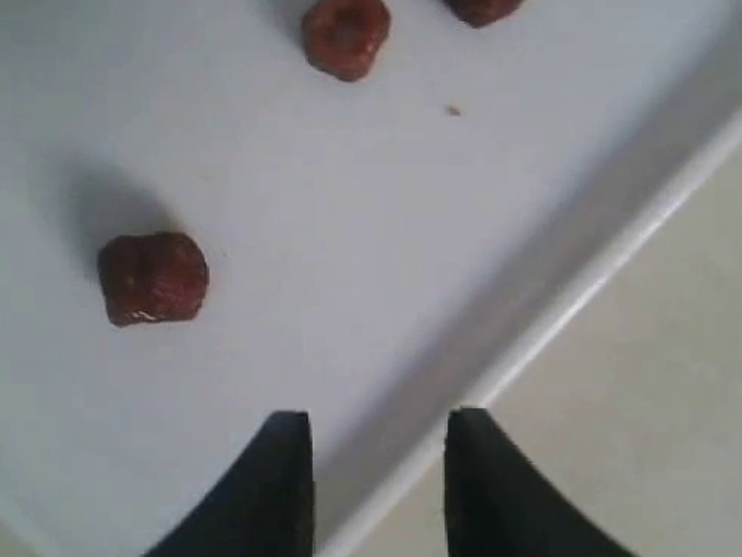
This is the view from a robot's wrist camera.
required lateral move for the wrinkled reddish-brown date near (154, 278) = left
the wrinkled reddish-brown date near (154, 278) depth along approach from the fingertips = 7.4 centimetres
